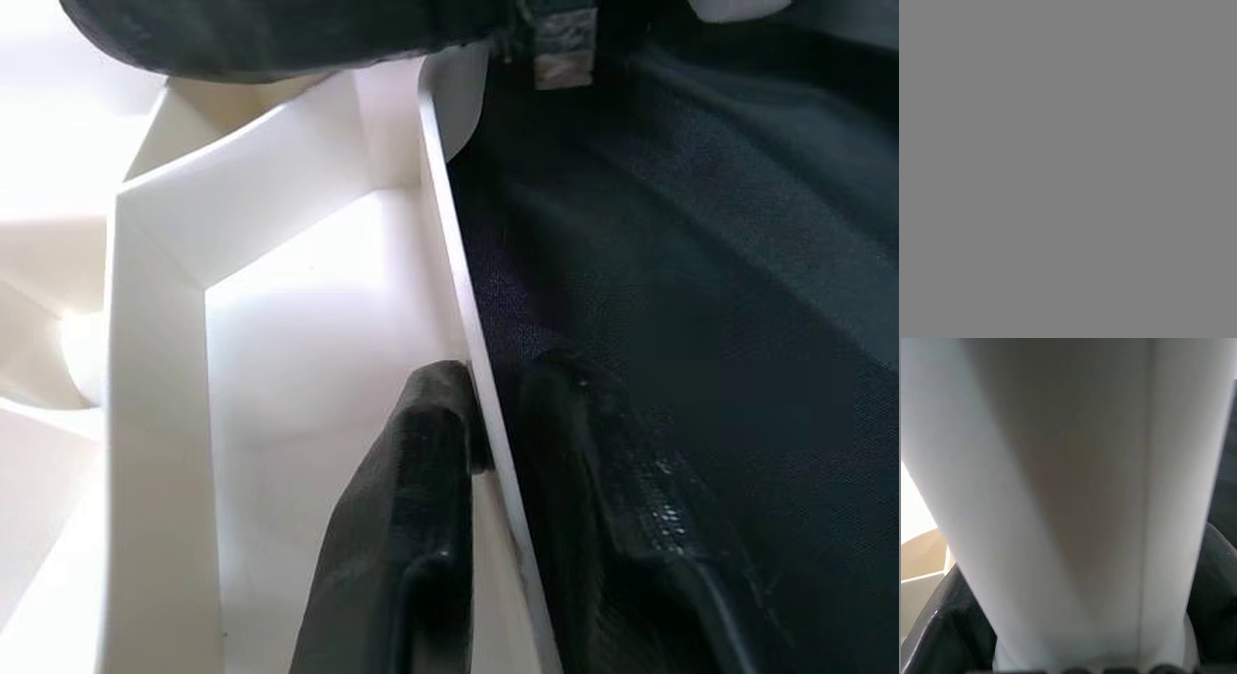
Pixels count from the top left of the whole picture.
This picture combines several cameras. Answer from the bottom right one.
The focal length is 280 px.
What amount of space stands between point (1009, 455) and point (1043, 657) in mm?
46

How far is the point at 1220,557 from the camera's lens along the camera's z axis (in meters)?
0.07

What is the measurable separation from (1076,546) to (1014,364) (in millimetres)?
34

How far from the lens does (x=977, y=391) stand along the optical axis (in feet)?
0.14

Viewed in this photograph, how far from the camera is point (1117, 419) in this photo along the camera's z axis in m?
0.04

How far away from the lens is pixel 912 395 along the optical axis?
42 millimetres

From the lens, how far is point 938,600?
0.206ft

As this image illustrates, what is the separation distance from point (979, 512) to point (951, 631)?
0.03 meters

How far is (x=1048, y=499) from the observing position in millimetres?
51

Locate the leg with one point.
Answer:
(1066,477)

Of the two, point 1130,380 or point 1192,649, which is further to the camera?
point 1192,649

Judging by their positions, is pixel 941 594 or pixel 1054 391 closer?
pixel 1054 391

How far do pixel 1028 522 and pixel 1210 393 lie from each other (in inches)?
1.53

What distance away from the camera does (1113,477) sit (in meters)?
0.05

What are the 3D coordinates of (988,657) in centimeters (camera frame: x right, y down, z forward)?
(-1.9, 3.5, 6.6)

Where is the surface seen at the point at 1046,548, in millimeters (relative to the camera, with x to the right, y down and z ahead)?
(-5, 8, 56)

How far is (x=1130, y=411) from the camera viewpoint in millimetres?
45
